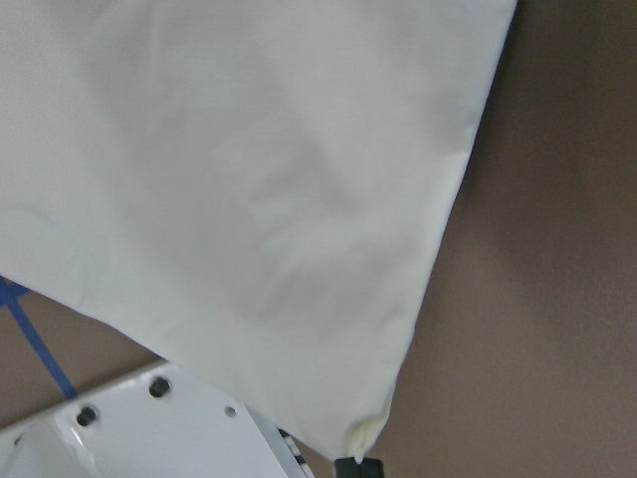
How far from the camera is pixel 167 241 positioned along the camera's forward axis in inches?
9.20

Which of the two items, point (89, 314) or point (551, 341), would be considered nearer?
point (551, 341)

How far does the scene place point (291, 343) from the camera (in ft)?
0.691

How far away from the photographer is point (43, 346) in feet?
0.963

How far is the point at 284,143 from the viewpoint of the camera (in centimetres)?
21.5

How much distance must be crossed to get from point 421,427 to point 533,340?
75 millimetres

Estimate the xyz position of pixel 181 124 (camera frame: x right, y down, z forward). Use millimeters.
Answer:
(-68, -55, 227)

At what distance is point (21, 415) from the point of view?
12.36 inches

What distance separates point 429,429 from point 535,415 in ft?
0.174

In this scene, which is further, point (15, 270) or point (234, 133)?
point (15, 270)

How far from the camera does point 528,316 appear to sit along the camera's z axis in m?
0.214

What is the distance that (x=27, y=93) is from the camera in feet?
0.791

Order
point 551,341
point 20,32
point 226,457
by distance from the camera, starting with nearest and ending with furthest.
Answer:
point 551,341 → point 20,32 → point 226,457

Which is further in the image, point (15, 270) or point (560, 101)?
point (15, 270)

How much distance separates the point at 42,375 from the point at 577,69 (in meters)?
0.346

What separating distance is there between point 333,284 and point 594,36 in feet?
0.481

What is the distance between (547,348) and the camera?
216 millimetres

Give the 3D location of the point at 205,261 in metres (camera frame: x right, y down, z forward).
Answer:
(-0.057, 0.012, 0.229)

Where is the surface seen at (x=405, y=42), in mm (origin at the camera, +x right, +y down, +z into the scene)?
(37, -84, 197)

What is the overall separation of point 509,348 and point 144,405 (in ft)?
0.707

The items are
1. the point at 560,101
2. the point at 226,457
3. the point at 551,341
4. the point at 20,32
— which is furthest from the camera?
the point at 226,457

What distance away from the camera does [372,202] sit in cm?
21.1

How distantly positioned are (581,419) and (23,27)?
0.340 m
